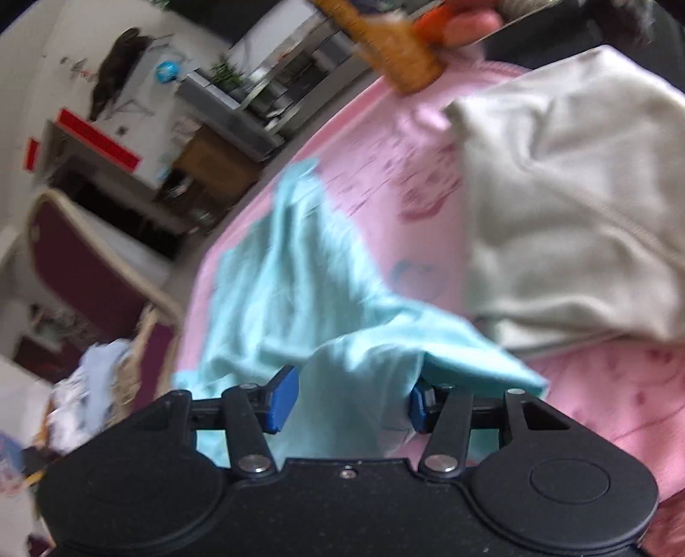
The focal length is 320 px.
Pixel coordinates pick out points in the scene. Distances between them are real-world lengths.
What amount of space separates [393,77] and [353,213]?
22.6 centimetres

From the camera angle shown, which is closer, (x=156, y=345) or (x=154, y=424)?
(x=154, y=424)

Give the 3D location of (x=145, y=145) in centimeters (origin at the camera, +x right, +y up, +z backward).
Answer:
(-173.7, 127.7, -207.6)

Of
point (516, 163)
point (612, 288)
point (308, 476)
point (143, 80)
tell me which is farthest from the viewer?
point (143, 80)

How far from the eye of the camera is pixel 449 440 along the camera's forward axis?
6.2cm

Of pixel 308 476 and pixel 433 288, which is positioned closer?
pixel 308 476

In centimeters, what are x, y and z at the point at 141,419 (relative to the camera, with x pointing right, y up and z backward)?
(-5.4, -3.3, -6.5)

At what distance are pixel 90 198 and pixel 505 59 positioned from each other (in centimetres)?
415.5

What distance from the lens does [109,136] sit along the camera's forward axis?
192.8 centimetres

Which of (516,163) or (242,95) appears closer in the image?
(516,163)

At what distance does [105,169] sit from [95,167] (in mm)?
234

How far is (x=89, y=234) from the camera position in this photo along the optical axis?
1.606 feet

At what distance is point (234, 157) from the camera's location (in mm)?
2049

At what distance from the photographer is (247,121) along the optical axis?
6.366ft

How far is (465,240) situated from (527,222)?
61 mm

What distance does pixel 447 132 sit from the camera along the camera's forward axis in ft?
0.919

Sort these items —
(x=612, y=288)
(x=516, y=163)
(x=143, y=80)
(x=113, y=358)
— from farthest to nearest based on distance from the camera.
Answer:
(x=143, y=80) → (x=113, y=358) → (x=516, y=163) → (x=612, y=288)

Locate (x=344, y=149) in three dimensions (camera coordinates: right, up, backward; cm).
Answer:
(-0.6, 20.9, -42.5)

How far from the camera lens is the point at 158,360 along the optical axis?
508mm

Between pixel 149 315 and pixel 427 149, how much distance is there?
0.624m

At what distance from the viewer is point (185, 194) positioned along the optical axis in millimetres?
2193

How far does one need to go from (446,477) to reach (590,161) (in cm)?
18.3

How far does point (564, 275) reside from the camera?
0.130m
